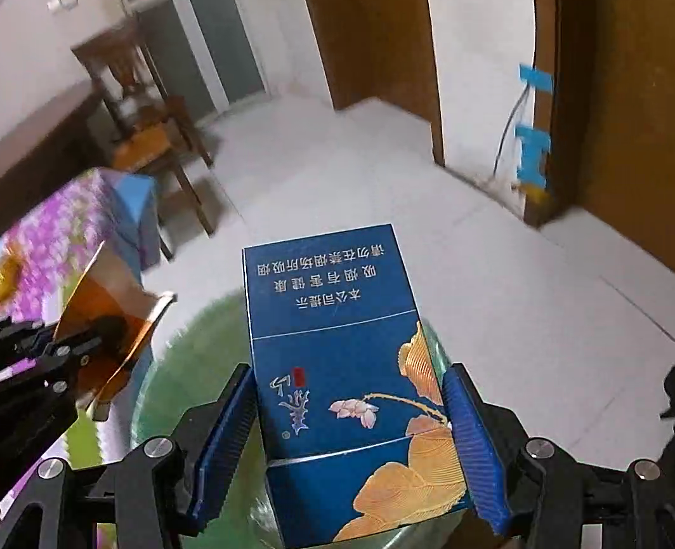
The surface at 528,54 has a depth from the camera of 87.7cm.
When the surface at 567,341 and the surface at 381,193 are compared by camera distance, the farther is the surface at 381,193.
Of the surface at 401,157 and the surface at 613,489, the one farther from the camera is the surface at 401,157.
The estimated depth of the surface at 207,59 from the camera is 222.7cm.
The distance between the camera and the surface at 464,26 comes out to 100.8cm.
The distance from the surface at 464,26 to the surface at 401,157 is 76.4cm.
